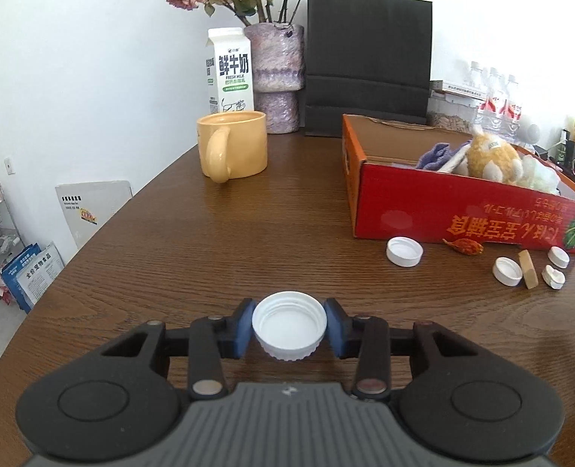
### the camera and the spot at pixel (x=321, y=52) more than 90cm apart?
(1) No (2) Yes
(1) No

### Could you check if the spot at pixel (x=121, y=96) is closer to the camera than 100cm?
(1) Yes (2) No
(1) Yes

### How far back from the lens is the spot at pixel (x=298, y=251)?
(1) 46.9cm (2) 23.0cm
(2) 23.0cm

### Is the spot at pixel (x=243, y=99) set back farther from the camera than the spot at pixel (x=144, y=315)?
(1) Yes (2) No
(1) Yes

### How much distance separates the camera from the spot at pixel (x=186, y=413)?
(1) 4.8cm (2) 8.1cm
(1) 4.8cm

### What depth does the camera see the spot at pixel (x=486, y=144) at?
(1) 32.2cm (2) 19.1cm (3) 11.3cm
(2) 19.1cm

